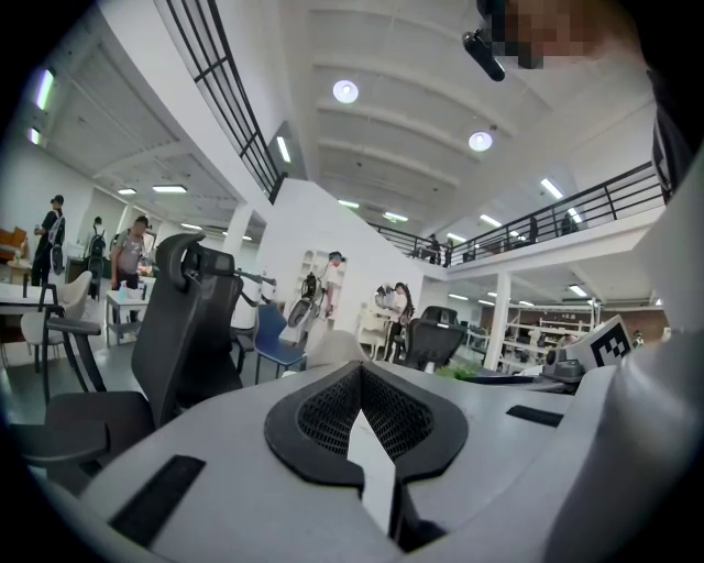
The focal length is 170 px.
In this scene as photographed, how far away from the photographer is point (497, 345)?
2.926 m

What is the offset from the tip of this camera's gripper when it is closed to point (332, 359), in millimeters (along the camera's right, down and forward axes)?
(-174, 521, 1032)

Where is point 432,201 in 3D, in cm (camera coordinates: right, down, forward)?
(318.4, -325.0, 612.6)

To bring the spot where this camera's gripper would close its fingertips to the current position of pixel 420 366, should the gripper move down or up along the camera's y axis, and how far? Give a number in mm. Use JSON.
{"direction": "down", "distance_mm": 731}

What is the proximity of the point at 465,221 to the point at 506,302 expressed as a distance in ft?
15.481

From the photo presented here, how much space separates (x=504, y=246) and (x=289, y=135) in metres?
6.866

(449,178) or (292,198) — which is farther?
(449,178)

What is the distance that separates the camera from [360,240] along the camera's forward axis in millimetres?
3681

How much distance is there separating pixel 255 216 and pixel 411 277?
12.343 feet

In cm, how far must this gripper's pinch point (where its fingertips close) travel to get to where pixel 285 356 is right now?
145.1

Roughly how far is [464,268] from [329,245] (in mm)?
4016

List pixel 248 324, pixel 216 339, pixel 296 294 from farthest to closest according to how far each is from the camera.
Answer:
1. pixel 296 294
2. pixel 248 324
3. pixel 216 339

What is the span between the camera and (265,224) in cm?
348.2

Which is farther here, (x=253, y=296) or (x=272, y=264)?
(x=272, y=264)

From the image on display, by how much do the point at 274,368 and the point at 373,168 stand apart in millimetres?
6490

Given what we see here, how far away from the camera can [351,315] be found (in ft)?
11.295

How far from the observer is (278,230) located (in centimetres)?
338.1

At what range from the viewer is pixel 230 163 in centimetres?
177.3

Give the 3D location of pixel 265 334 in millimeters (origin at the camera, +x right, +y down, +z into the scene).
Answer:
(-818, 497, 1370)

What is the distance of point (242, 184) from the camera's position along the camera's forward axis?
2212 millimetres

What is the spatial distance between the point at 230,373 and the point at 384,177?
6857mm

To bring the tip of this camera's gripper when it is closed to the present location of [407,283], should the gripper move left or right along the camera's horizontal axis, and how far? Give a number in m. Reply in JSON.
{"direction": "right", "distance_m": 1.220}

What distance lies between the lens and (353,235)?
12.016 feet

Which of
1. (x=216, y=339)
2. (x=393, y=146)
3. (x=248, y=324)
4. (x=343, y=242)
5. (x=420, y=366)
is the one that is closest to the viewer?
(x=216, y=339)

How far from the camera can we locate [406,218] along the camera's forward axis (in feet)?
24.884

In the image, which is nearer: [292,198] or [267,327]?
[267,327]

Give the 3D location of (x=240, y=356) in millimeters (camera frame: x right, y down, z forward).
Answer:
(-711, 473, 856)
